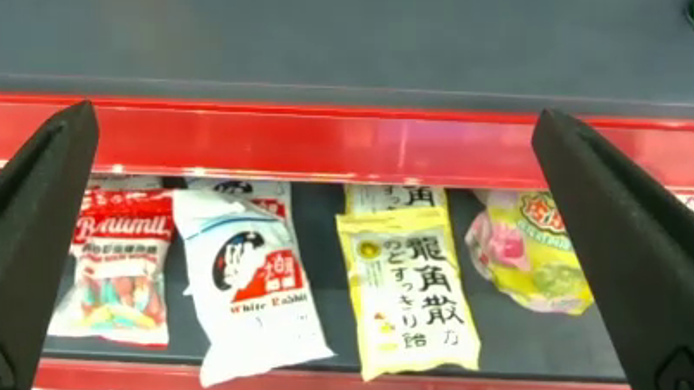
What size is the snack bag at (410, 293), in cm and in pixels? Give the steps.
True size ~ 16.5 cm
Edge pixels: (396, 211), (423, 370)
Apparent size = sqrt((423 - 396)**2 + (370 - 211)**2) = 161 px
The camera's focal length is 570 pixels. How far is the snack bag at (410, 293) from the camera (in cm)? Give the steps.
Depth = focal length * true size / apparent size = 570 * 16.5 / 161 = 58.4 cm
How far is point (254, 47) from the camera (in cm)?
28.2
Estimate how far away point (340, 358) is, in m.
0.543
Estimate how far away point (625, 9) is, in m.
0.310
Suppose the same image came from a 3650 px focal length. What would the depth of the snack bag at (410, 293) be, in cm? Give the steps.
Depth = focal length * true size / apparent size = 3650 * 16.5 / 161 = 374.1 cm
